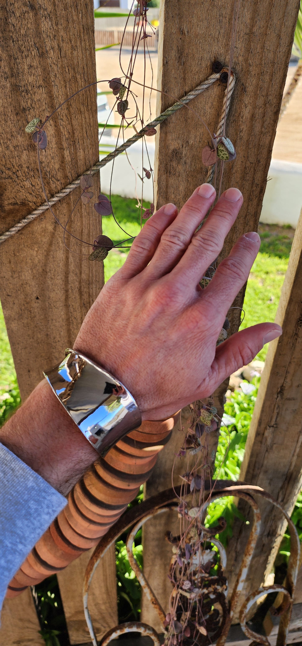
Distance of the spot at [102, 393] from the lens? Answer: 13.8in
Tell me how far it is between the silver cuff bracelet at [94, 400] and the spot at [200, 300]. Answer: 4.1in
Could you check which is nearer to the camera, the spot at [76, 467] or the spot at [288, 309]? Answer: The spot at [76, 467]
camera to the silver cuff bracelet distance pls Answer: 13.9in
Compute the depth of the spot at [200, 300] in camera coordinates. Answer: 14.0in
Distance from the spot at [288, 309] to the spot at [76, 467]? Answer: 10.4in
